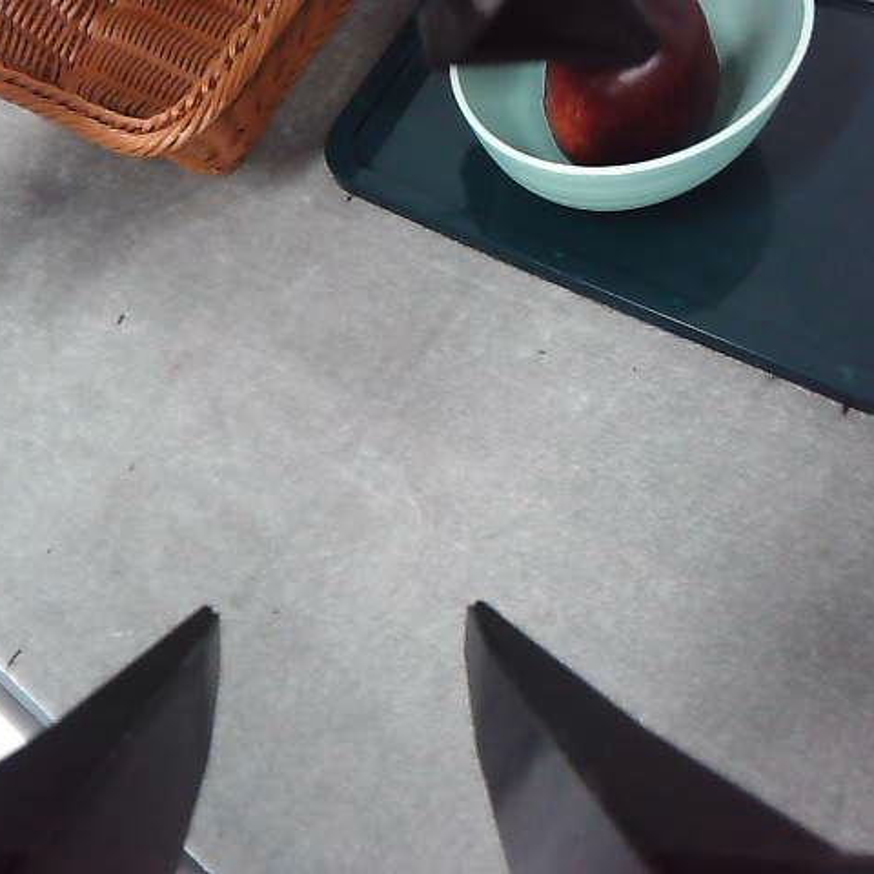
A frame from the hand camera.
Operator: Next target the tray @ (774,264): what gripper-frame move gets the fingertips there?
Robot: Go 15.7 cm right, 2.1 cm up and 19.6 cm forward.
Operator: How far must I translate sideways so my jaws align with the wicker basket @ (201,108)?
Robot: My estimate is 5.6 cm left.
Operator: Tell me how much farther the gripper must advance to line up with the round mint-green ceramic bowl @ (758,35).
Robot: Roughly 21.6 cm ahead of the tips.
Operator: Suppose you drive the end effector forward by 20 cm. Would you still come up short of the wicker basket @ (201,108)?
Robot: yes
